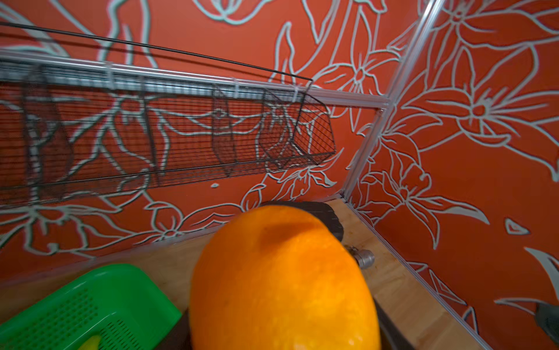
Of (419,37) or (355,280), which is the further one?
(419,37)

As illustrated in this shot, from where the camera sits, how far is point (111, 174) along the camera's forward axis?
39.5 centimetres

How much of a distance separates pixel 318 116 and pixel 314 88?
3.55 inches

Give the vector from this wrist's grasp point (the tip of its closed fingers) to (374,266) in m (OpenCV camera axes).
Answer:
(0.279, 0.230, 0.510)

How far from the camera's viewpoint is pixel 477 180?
0.525 metres

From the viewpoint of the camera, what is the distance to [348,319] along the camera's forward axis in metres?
0.049

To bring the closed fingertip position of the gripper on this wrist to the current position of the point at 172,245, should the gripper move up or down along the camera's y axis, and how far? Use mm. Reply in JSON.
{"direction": "down", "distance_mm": 138}

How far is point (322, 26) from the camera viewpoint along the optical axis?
437 mm

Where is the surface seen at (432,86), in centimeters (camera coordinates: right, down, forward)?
(44.7, -22.9, 58.8)

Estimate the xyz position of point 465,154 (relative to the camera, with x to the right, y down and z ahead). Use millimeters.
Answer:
(501, -35, 541)

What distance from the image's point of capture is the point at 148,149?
40.1 cm

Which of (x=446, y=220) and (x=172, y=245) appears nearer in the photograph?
(x=172, y=245)

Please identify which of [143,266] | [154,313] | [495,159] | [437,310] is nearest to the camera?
[154,313]

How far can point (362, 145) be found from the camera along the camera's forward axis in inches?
30.84

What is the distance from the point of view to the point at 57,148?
12.83 inches

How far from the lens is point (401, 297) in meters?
0.542

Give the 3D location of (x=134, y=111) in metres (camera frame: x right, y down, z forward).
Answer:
(-0.269, -0.096, 0.352)

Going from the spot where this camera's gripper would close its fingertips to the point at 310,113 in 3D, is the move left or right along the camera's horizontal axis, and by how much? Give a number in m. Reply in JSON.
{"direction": "right", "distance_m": 0.077}

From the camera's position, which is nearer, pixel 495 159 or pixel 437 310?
pixel 495 159

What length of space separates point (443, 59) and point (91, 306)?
3.213 ft

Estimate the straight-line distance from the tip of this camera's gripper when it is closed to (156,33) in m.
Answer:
0.389

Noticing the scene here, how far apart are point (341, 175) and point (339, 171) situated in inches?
1.12

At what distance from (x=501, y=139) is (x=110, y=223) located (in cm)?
94.8

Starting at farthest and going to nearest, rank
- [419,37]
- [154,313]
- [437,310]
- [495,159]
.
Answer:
[419,37], [437,310], [495,159], [154,313]

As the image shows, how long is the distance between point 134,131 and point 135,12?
0.182m

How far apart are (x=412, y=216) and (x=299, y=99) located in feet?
1.805

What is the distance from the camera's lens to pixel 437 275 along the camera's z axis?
0.630 metres
